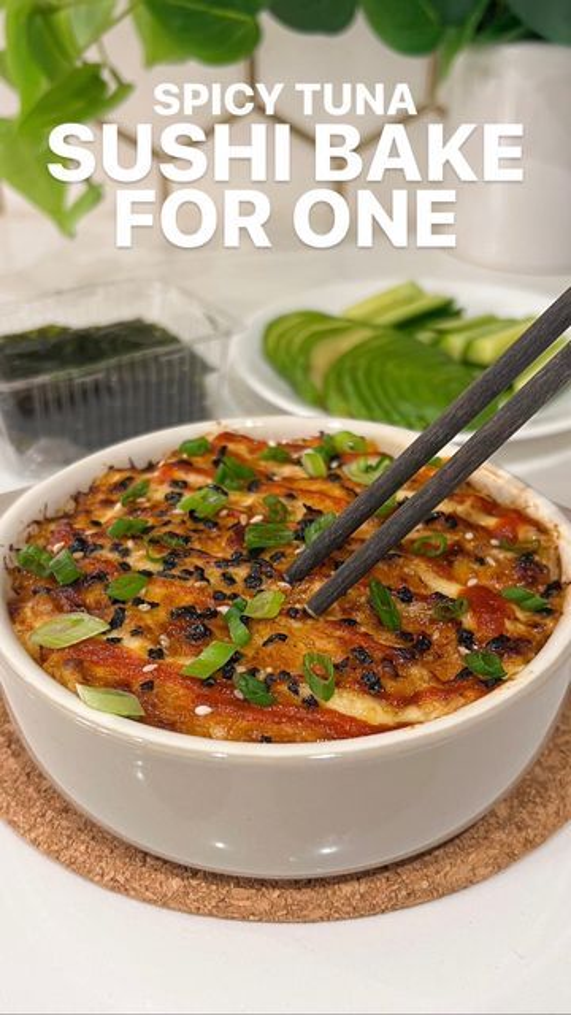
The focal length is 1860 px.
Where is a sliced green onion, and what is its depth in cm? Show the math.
Position in the image: (67, 630)
Endpoints: (30, 638), (107, 622)
Span in the image = √((107 − 30)² + (638 − 622)²) = 79 px
Real span ≈ 1.9 cm
Distance from the camera = focal length × real span ÷ span in the image = 1860 × 1.9 ÷ 79 = 44.7 cm
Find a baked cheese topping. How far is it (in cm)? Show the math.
Position in the image: (233, 612)
Endpoints: (15, 589), (557, 603)
Span in the image = √((557 − 15)² + (603 − 589)²) = 542 px
Real span ≈ 13.5 cm
Distance from the camera = focal length × real span ÷ span in the image = 1860 × 13.5 ÷ 542 = 46.3 cm
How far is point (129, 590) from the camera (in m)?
0.47
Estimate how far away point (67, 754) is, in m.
0.44
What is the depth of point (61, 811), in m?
0.46
